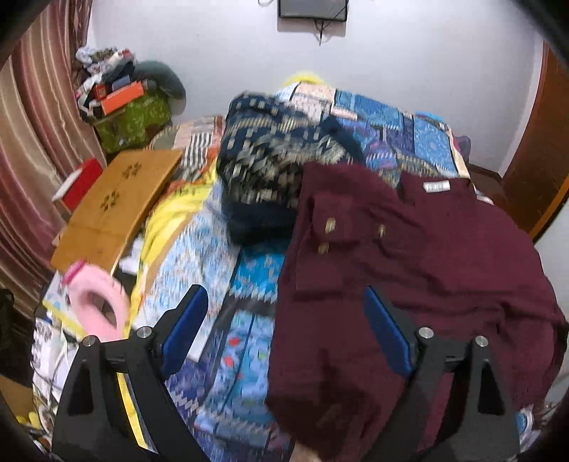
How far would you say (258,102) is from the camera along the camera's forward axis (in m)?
0.308

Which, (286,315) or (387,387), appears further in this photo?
(286,315)

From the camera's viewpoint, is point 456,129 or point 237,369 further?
point 456,129

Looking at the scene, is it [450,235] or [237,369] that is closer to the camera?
[237,369]

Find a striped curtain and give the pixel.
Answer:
(32, 149)

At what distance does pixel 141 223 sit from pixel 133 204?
6.6 cm

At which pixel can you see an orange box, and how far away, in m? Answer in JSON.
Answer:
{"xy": [123, 97], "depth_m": 0.822}

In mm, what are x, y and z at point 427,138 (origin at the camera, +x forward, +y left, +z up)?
(616, -513, 326)

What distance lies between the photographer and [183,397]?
0.684ft

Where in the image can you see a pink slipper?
(96, 302)

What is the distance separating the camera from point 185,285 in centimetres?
30.1

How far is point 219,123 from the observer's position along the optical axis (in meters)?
0.856

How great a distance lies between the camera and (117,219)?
0.462 m

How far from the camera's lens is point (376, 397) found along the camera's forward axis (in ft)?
0.510

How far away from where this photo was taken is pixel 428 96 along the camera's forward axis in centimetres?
111.4

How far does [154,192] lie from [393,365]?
63.1 cm

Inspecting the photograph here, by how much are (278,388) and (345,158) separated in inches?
11.88

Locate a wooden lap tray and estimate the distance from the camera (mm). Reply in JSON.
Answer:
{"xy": [114, 206], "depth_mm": 489}

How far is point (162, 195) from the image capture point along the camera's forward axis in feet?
1.873

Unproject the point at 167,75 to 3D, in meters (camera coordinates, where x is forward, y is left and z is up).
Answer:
(1.009, 0.765, 1.001)

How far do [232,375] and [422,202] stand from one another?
1.336ft
